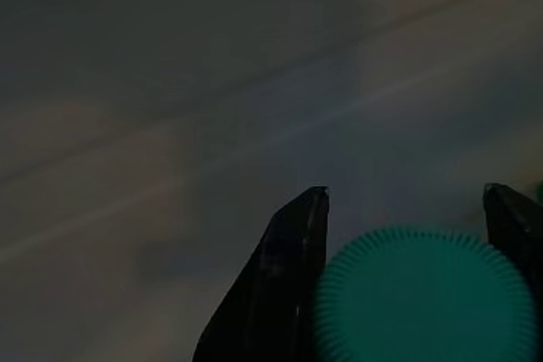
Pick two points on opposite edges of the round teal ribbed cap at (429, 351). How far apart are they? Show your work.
Physical span ≈ 2.5 cm
Endpoints: (317, 351), (537, 351)
Span in the image = 537 - 317 = 220 px
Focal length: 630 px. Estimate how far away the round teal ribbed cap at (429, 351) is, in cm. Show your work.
Distance = focal length * physical span / span in the image = 630 * 2.5 / 220 = 7.2 cm
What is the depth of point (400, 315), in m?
0.074
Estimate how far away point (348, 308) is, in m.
0.074
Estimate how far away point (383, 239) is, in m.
0.083
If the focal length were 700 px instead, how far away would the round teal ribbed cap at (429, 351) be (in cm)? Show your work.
Distance = focal length * physical span / span in the image = 700 * 2.5 / 220 = 8.0 cm
